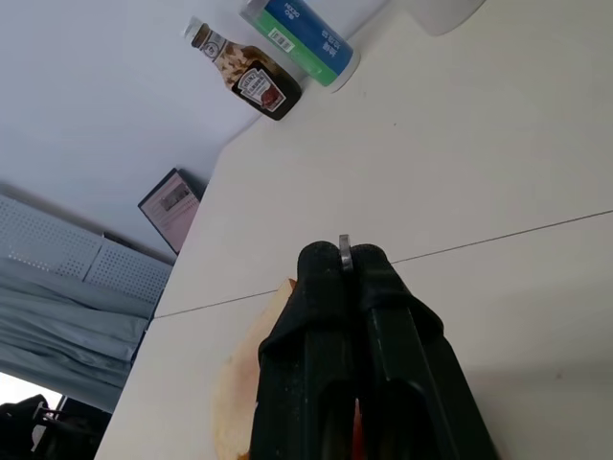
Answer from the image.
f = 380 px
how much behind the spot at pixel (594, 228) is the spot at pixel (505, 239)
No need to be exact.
3 cm
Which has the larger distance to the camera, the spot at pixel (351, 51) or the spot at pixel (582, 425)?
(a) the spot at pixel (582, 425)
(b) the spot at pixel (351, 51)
b
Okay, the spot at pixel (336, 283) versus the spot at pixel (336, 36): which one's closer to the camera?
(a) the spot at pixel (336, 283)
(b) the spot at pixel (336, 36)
a
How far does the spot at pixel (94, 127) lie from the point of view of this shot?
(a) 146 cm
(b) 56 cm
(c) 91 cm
c
